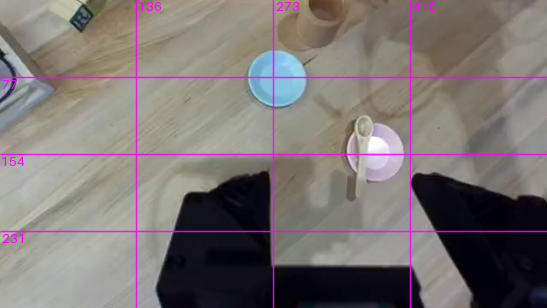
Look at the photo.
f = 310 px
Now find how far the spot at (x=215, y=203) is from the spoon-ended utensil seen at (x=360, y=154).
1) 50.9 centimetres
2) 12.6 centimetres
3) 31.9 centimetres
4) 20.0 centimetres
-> 3
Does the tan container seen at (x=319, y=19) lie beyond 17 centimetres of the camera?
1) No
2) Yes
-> 2
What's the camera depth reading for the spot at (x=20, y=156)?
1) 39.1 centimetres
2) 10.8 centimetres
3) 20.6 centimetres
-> 1
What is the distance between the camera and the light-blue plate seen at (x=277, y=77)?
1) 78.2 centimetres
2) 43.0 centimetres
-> 2
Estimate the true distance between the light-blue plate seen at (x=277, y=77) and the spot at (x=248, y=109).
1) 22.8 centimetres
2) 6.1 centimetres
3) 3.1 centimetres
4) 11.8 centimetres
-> 2
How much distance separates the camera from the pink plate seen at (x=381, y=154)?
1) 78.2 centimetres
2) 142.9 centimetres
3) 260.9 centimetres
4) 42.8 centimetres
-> 4
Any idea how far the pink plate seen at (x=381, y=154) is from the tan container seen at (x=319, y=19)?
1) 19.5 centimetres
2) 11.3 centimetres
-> 1
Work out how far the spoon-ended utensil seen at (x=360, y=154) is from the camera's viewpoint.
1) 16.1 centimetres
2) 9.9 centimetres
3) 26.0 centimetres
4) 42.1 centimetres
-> 4
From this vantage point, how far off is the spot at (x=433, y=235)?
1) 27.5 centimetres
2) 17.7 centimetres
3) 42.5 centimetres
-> 3
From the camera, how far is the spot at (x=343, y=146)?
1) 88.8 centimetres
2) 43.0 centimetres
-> 2
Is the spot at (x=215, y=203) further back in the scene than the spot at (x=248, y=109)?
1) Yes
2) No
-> 2
